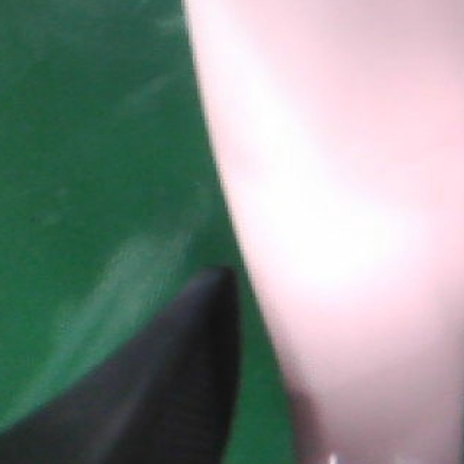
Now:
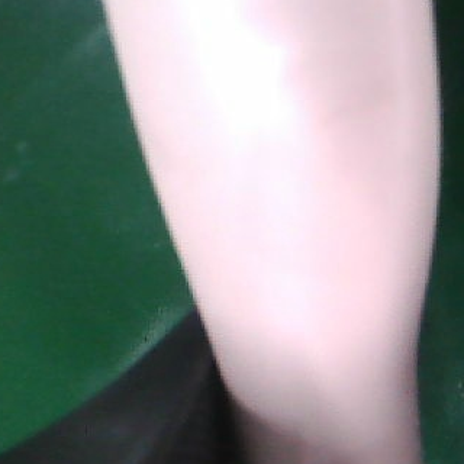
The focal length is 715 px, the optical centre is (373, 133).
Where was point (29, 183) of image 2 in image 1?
[68, 224]
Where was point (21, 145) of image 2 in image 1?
[60, 191]
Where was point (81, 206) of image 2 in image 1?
[120, 246]
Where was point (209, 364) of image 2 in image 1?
on the gripper
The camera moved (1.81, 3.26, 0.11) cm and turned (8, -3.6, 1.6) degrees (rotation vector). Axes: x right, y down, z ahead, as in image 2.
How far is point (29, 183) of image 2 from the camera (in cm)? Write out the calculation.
Same point in image 1: (68, 224)
Lens distortion: small
With the camera's turn undone = (68, 224) rotated by (-8, 3.6, -1.6) degrees = (116, 332)
Disparity in y = 332 - 183 = 149 px
Pixels from centre = 332 - 133 = 199 px
Depth = (focal length * move down - pixels from centre * move ahead) / disparity = (715 * 3.26 - 199 * 0.11) / 149 = (2330.9 - 21.89) / 149 = 2309.01 / 149 = 15.5 cm
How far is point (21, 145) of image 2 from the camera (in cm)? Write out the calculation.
Same point in image 1: (60, 191)
Lens distortion: small
With the camera's turn undone = (60, 191) rotated by (-8, 3.6, -1.6) degrees = (109, 299)
Disparity in y = 299 - 145 = 154 px
Pixels from centre = 299 - 133 = 166 px
Depth = (focal length * move down - pixels from centre * move ahead) / disparity = (715 * 3.26 - 166 * 0.11) / 154 = (2330.9 - 18.26) / 154 = 2312.64 / 154 = 15.0 cm
